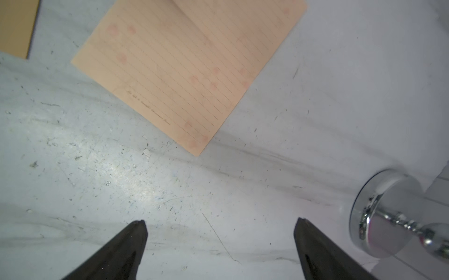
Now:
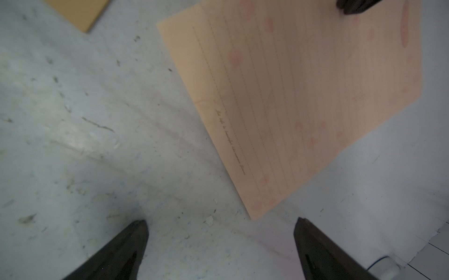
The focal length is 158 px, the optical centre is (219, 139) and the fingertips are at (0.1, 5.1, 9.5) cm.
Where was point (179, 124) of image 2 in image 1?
[95, 91]
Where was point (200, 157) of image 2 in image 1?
[118, 109]
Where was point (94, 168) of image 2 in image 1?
[57, 129]
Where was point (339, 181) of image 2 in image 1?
[264, 104]
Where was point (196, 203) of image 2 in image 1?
[130, 140]
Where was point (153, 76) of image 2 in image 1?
[67, 68]
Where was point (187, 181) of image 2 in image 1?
[116, 126]
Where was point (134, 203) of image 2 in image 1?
[88, 147]
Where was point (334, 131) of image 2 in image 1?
[233, 70]
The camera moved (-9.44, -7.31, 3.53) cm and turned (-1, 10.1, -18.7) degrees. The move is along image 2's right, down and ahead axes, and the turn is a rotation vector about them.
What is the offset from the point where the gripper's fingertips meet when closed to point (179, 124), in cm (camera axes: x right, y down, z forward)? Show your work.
In image 1: (95, 91)
Lens distortion: small
With the camera's turn undone = (95, 91) rotated by (1, -10.1, 18.7) degrees = (70, 31)
Shift in x = 70 − 179 = -109 px
Pixels from centre = 70 − 219 = -149 px
Depth = (focal length × move right − pixels from centre × move ahead) / shift = (158 × (-9.44) − (-149) × 3.53) / (-109) = (-1491.52 − (-525.97)) / (-109) = -965.55 / (-109) = 8.9 cm
Right of the camera = (x − centre x) × depth / focal length = (179 − 219) × 8.9 / 158 = -2.3 cm
Down from the camera = (y − centre y) × depth / focal length = (124 − 139) × 8.9 / 158 = -0.8 cm
From the fingertips = (right, down, depth) − fingertips = (-2.3, -0.8, 8.9) − (0.1, 5.1, 9.5) = (-2.4, -5.9, -0.6) cm
Is that point where the fingertips would close? no
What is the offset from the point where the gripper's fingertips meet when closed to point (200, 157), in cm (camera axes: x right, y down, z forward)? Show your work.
In image 1: (118, 109)
Lens distortion: small
With the camera's turn undone = (118, 109) rotated by (1, -10.1, 18.7) degrees = (92, 62)
Shift in x = 92 − 200 = -108 px
Pixels from centre = 92 − 219 = -127 px
Depth = (focal length × move right − pixels from centre × move ahead) / shift = (158 × (-9.44) − (-127) × 3.53) / (-108) = (-1491.52 − (-448.31)) / (-108) = -1043.21 / (-108) = 9.7 cm
Right of the camera = (x − centre x) × depth / focal length = (200 − 219) × 9.7 / 158 = -1.2 cm
Down from the camera = (y − centre y) × depth / focal length = (157 − 139) × 9.7 / 158 = 1.1 cm
From the fingertips = (right, down, depth) − fingertips = (-1.2, 1.1, 9.7) − (0.1, 5.1, 9.5) = (-1.3, -4.0, 0.2) cm
Is that point where the fingertips would close? no
